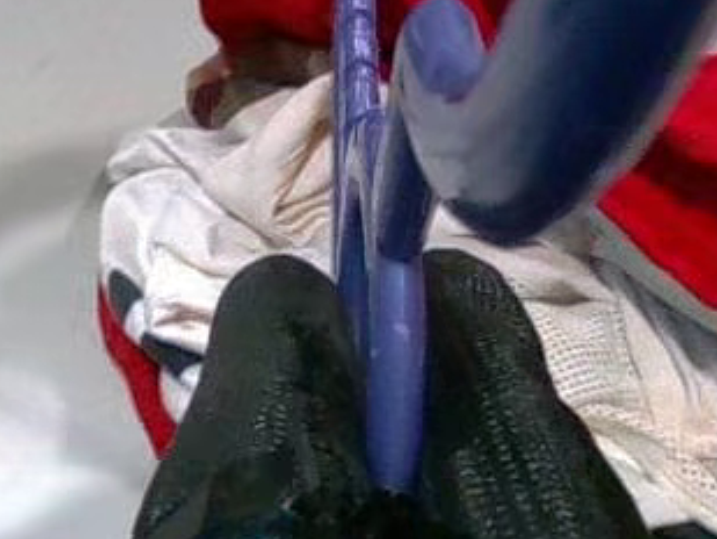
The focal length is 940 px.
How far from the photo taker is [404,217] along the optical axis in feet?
0.231

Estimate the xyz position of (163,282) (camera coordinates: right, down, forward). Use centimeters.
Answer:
(-6.9, 0.5, 32.6)

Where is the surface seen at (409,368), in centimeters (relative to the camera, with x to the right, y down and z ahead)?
(0.4, 0.7, 7.1)

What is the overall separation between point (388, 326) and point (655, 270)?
22.2cm

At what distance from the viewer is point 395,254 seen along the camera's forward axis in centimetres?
7.4

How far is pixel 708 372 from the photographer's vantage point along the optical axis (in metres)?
0.276

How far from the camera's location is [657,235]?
0.929ft

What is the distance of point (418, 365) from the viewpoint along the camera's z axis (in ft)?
0.235

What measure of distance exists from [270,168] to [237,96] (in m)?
0.093

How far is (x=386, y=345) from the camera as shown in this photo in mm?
72

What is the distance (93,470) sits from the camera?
1.014 feet

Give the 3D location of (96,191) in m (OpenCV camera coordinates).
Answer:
(-0.135, -0.040, 0.469)

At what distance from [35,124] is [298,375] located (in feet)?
1.665

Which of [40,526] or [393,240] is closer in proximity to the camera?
[393,240]

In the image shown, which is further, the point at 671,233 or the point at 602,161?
the point at 671,233

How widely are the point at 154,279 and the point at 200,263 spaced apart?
18 millimetres

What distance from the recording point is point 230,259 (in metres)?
0.334

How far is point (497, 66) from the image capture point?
0.164 ft

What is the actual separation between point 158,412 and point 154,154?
0.128 meters

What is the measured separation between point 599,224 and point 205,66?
23.6 centimetres

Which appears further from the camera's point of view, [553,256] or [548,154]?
[553,256]

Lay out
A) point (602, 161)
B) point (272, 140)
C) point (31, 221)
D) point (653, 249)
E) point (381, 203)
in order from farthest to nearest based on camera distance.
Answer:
point (31, 221), point (272, 140), point (653, 249), point (381, 203), point (602, 161)

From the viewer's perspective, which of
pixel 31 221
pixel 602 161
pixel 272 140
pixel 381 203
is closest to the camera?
pixel 602 161
